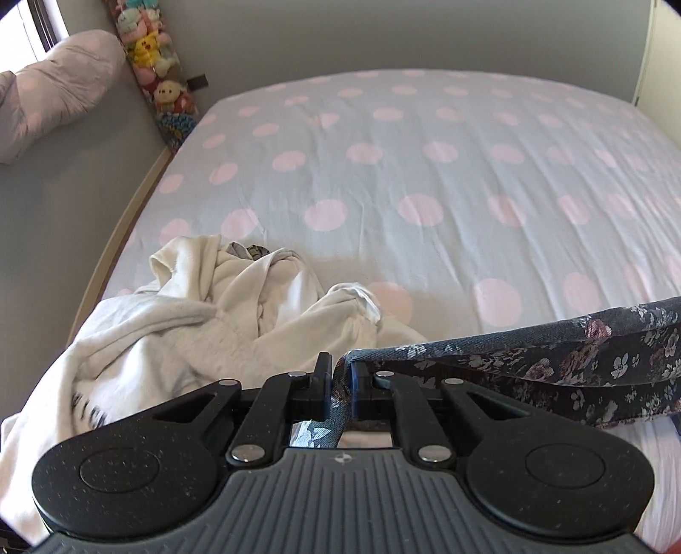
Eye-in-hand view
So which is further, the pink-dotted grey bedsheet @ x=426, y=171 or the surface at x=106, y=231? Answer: the surface at x=106, y=231
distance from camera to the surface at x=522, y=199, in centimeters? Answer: ~45.9 cm
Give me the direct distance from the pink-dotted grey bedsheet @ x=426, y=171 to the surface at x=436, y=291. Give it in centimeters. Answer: ~24.4 cm
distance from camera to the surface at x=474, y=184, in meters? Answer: ~0.487 m
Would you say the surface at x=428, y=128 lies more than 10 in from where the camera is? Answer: yes
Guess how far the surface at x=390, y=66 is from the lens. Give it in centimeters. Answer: ~139.1 cm
